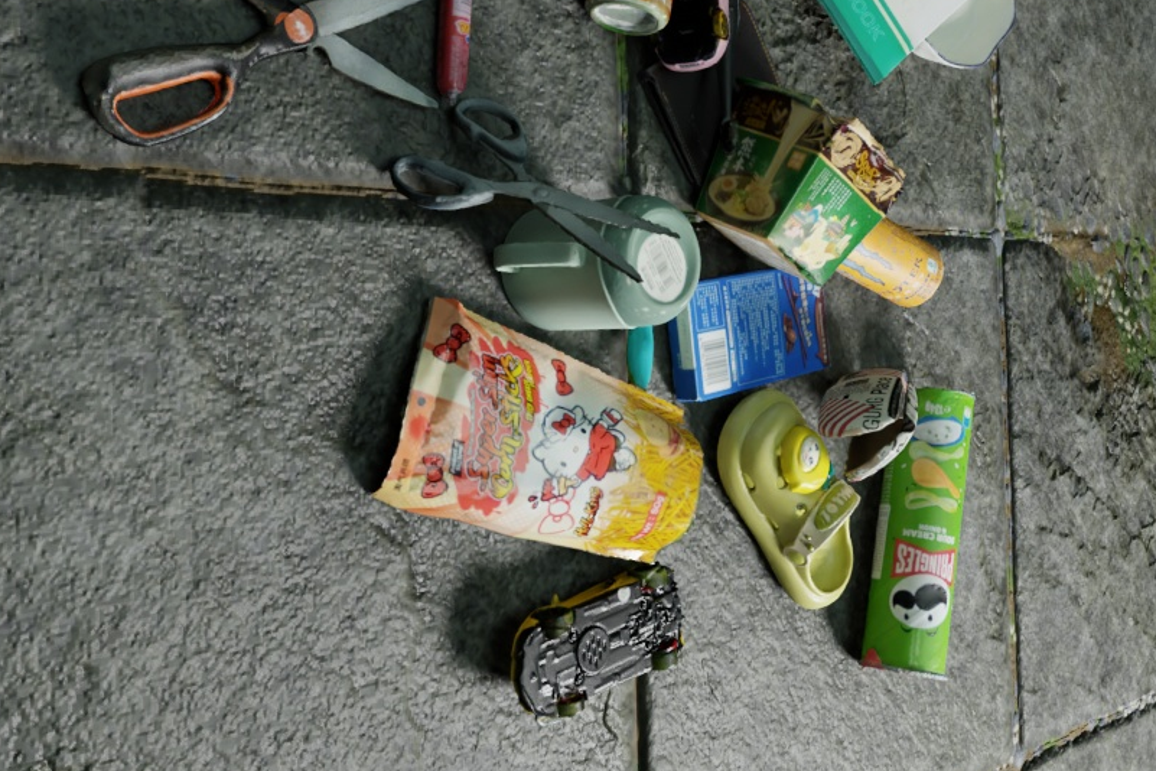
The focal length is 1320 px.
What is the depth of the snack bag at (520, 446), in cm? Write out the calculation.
Opposite edges: (406, 398), (700, 484)
True size across the line of sight ~ 19.2 cm
Size in pixels = sqrt((700 - 406)**2 + (484 - 398)**2) = 306 px
Distance from the camera = focal length * true size / size in pixels = 1320 * 19.2 / 306 = 82.8 cm
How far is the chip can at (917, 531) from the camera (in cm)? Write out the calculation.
Opposite edges: (935, 387), (902, 670)
True size across the line of sight ~ 23.5 cm
Size in pixels = sqrt((935 - 902)**2 + (670 - 387)**2) = 285 px
Distance from the camera = focal length * true size / size in pixels = 1320 * 23.5 / 285 = 108.8 cm
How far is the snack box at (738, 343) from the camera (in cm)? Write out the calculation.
Opposite edges: (669, 337), (826, 338)
True size across the line of sight ~ 11.7 cm
Size in pixels = sqrt((826 - 669)**2 + (338 - 337)**2) = 157 px
Distance from the camera = focal length * true size / size in pixels = 1320 * 11.7 / 157 = 98.4 cm
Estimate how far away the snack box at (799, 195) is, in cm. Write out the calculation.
Opposite edges: (722, 137), (884, 216)
True size across the line of sight ~ 13.2 cm
Size in pixels = sqrt((884 - 722)**2 + (216 - 137)**2) = 180 px
Distance from the camera = focal length * true size / size in pixels = 1320 * 13.2 / 180 = 96.8 cm
